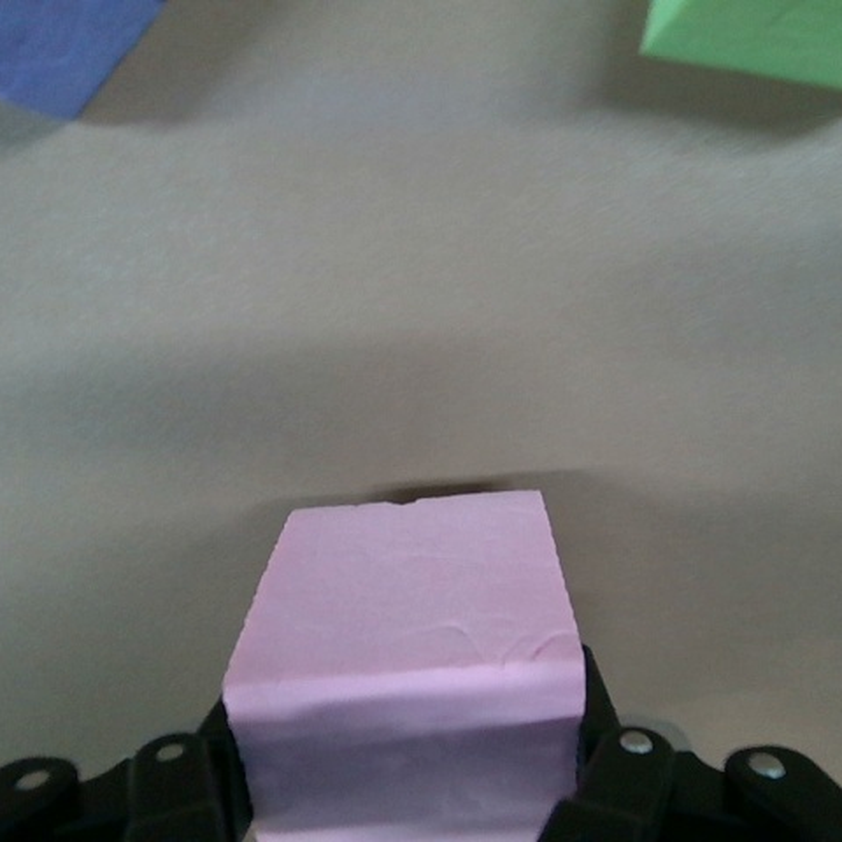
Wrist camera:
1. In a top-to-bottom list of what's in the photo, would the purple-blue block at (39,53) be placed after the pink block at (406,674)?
no
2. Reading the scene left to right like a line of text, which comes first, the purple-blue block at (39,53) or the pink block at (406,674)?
the purple-blue block
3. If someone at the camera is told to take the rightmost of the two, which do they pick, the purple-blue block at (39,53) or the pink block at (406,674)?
the pink block
